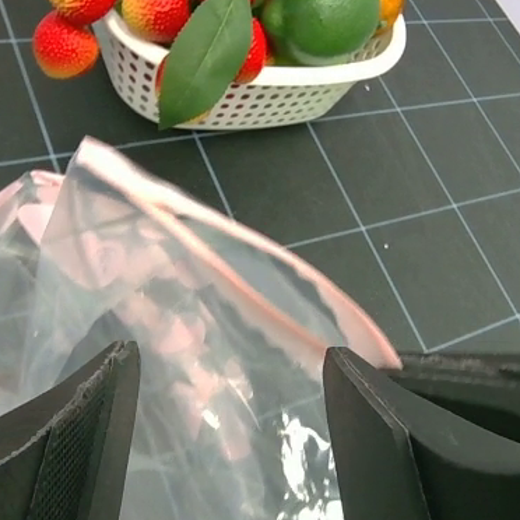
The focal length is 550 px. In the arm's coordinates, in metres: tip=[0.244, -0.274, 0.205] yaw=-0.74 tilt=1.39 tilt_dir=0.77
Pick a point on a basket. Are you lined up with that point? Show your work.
Basket: pixel (290, 95)
Going straight down, the gripper lands at: (131, 481)
Gap right in the picture: about 0.080 m
Gap up in the picture: about 0.256 m
Picture right, in the arm's axes = (cos(yaw), sin(yaw)) = (cos(-0.74), sin(-0.74)) = (0.738, -0.674)
Picture up, in the arm's axes = (-sin(yaw), cos(yaw)) = (0.674, 0.738)
Move = gap right * picture right + gap up * picture up = 0.080 * (0.738, -0.674) + 0.256 * (0.674, 0.738) = (0.232, 0.135) m
Target = tip + move = (0.244, -0.274) + (0.232, 0.135) = (0.476, -0.139) m
Distance to move = sqrt(0.232^2 + 0.135^2) = 0.268 m
Lined up (within 0.02 m)? 0.268 >= 0.02, so no
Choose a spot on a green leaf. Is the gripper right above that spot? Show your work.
Green leaf: pixel (208, 51)
Going straight down, the gripper lands at: (131, 481)
Gap right in the picture: about 0.006 m
Gap up in the picture: about 0.201 m
Picture right, in the arm's axes = (cos(yaw), sin(yaw)) = (cos(-0.74), sin(-0.74)) = (0.738, -0.674)
Picture up, in the arm's axes = (-sin(yaw), cos(yaw)) = (0.674, 0.738)
Move = gap right * picture right + gap up * picture up = 0.006 * (0.738, -0.674) + 0.201 * (0.674, 0.738) = (0.140, 0.144) m
Target = tip + move = (0.244, -0.274) + (0.140, 0.144) = (0.384, -0.130) m
Distance to move = sqrt(0.140^2 + 0.144^2) = 0.201 m
Lined up (within 0.02 m)? 0.201 >= 0.02, so no
